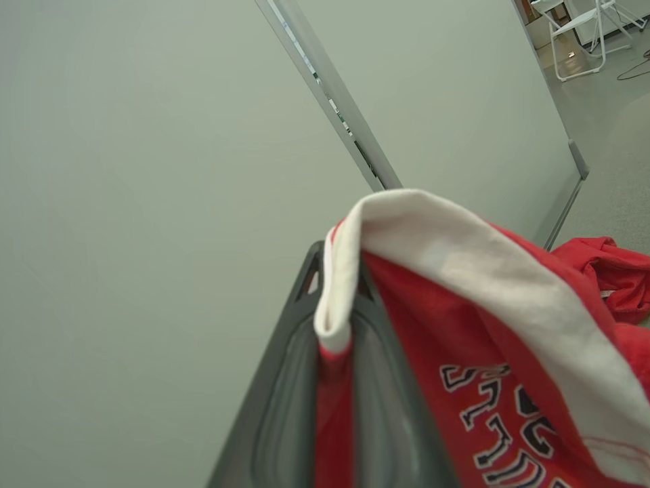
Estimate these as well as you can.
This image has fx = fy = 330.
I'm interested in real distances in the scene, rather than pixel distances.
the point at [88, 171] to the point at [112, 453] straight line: 38.0cm
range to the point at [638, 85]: 202.3cm
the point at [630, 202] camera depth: 61.5cm
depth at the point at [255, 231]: 56.9cm
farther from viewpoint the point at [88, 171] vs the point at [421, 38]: the point at [421, 38]
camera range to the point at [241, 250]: 55.2cm
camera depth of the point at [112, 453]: 43.4cm
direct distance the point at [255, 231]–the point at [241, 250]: 4.2cm
